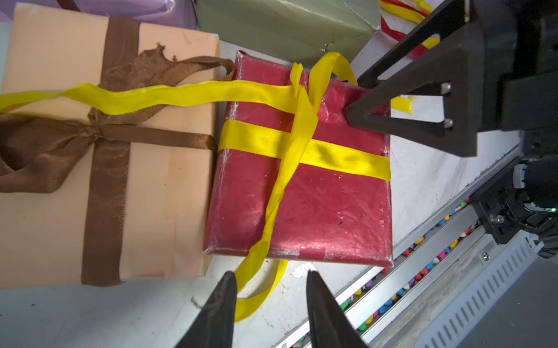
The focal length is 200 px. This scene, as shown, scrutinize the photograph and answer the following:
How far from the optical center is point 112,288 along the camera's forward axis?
0.557ft

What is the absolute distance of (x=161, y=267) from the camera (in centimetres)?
12.5

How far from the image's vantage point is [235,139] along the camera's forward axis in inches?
5.21

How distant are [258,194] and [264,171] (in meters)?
0.015

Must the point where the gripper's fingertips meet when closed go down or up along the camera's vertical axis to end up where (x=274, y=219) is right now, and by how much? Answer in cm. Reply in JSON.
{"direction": "up", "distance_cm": 2.1}

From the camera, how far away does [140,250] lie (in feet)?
0.406

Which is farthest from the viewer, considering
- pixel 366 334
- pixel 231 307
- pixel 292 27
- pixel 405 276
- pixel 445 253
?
pixel 445 253

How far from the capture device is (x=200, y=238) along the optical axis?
0.132 meters

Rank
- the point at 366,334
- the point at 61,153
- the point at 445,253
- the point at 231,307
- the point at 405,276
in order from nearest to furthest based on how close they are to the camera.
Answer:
the point at 231,307, the point at 61,153, the point at 366,334, the point at 405,276, the point at 445,253

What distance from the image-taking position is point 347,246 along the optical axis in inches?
5.44

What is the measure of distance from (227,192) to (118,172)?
0.231 feet

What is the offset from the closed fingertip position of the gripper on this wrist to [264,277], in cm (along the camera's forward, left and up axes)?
(10.1, 1.0, -4.9)

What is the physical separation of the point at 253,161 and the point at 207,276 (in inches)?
4.88

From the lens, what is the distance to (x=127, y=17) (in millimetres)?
141

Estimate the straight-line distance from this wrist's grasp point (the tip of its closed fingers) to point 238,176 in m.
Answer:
0.063

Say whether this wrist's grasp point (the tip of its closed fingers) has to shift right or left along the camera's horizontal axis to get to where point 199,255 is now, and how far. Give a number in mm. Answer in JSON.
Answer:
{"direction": "left", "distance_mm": 50}

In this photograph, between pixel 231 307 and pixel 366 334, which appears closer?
pixel 231 307

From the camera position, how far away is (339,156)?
0.149m

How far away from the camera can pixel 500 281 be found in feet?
0.839

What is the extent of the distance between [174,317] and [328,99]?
8.73 inches

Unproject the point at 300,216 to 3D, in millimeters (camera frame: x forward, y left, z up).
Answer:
(134, -17, -29)

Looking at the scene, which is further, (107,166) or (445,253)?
(445,253)

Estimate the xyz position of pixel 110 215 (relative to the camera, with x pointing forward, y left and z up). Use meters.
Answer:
(0.122, 0.102, -0.026)

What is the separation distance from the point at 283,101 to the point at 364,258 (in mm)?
120

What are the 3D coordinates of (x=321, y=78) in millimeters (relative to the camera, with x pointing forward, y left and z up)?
(143, -34, 63)

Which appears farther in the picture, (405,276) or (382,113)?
(405,276)

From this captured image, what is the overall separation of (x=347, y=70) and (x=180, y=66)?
0.438ft
